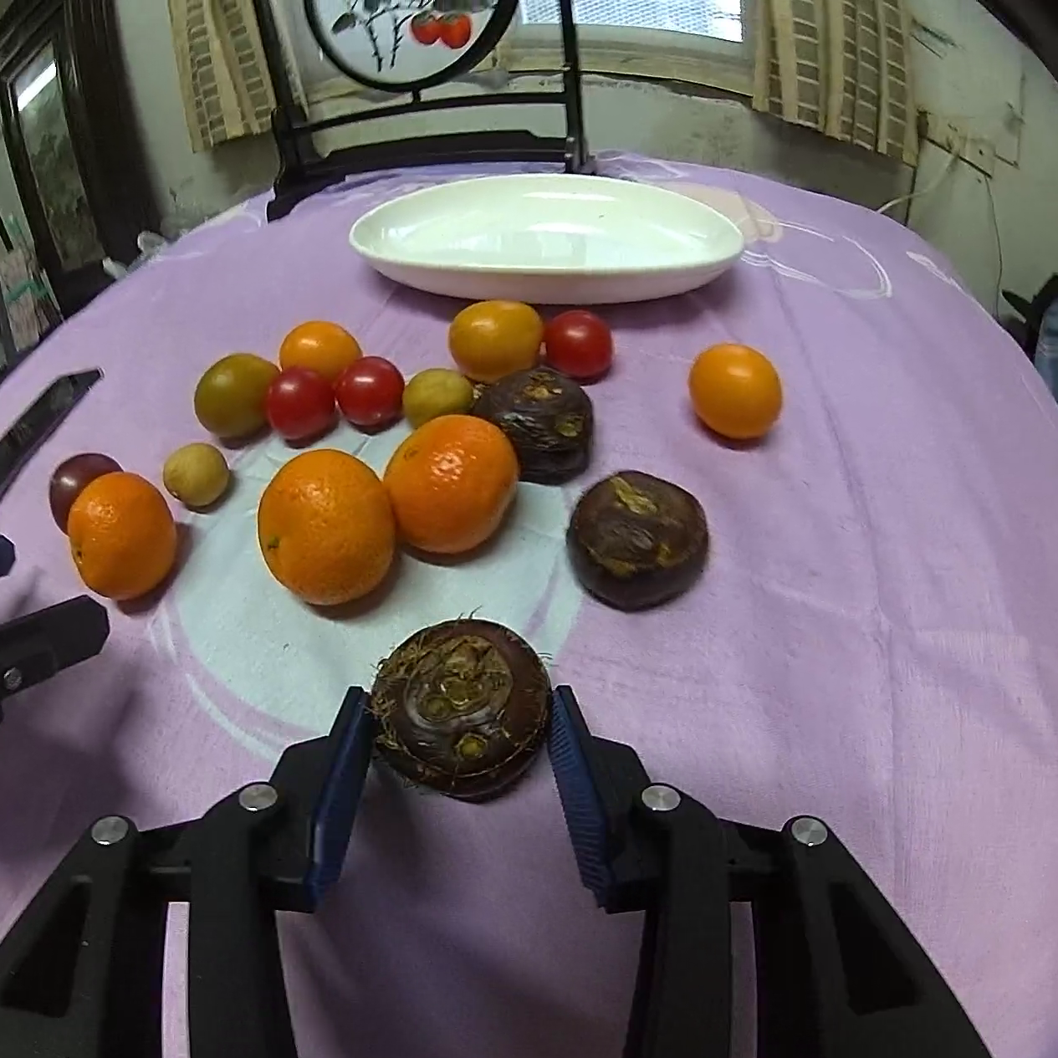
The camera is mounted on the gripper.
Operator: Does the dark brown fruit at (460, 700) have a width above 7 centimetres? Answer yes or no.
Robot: No
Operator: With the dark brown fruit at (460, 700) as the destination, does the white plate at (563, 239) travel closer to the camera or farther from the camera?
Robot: Closer
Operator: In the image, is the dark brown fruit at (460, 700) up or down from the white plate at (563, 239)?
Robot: Down
